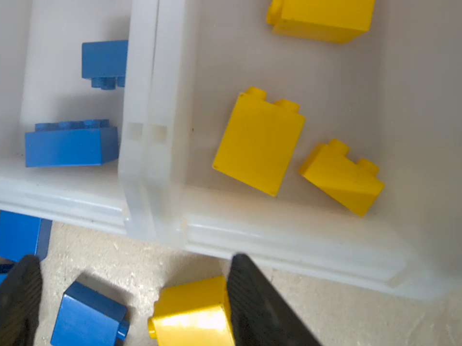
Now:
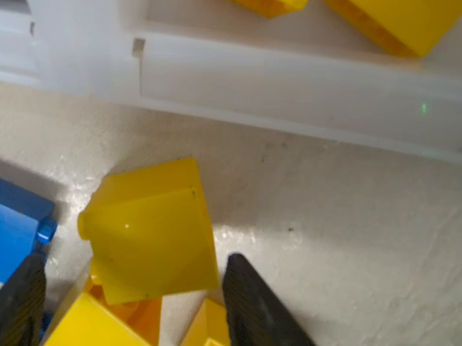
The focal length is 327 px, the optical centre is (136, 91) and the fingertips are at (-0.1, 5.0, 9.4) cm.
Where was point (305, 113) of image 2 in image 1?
[285, 260]
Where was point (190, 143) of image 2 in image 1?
[219, 266]
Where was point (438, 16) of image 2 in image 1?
[365, 192]
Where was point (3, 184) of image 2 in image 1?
[92, 293]
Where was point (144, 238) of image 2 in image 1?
[192, 338]
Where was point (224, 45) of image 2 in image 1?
[232, 222]
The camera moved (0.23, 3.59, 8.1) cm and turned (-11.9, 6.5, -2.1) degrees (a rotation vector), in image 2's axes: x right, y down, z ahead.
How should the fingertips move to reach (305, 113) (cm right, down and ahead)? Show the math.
In image 1: (285, 260)
Lens distortion: small
Corrected for the turn = (285, 260) rotated by (11.9, -6.5, 2.1) degrees = (228, 180)
Parallax in x = 228 - 305 = -77 px
Pixels from centre = 228 - 136 = 92 px
Depth = (focal length × move right - pixels from centre × move ahead) / parallax = (327 × 0.23 - 92 × 8.1) / (-77) = (75.21 - 745.2) / (-77) = -669.99 / (-77) = 8.7 cm
Right of the camera = (x - centre x) × depth / focal length = (305 - 136) × 8.7 / 327 = 4.5 cm
Down from the camera = (y - centre y) × depth / focal length = (113 - 91) × 8.7 / 327 = 0.6 cm
Offset = (right, down, depth) - fingertips = (4.5, 0.6, 8.7) - (-0.1, 5.0, 9.4) = (4.6, -4.4, -0.7) cm
Between the fingers? no
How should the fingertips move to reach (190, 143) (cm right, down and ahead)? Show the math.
In image 1: (219, 266)
Lens distortion: small, but non-square pixels can throw off triangulation
Depth ≈ 13.3 cm
Right of the camera = (x - centre x) × depth / focal length = (190 - 136) × 13.3 / 327 = 2.2 cm
Down from the camera = (y - centre y) × depth / focal length = (143 - 91) × 13.3 / 327 = 2.1 cm
Offset = (right, down, depth) - fingertips = (2.2, 2.1, 13.3) - (-0.1, 5.0, 9.4) = (2.3, -2.9, 3.9) cm
Between the fingers? no
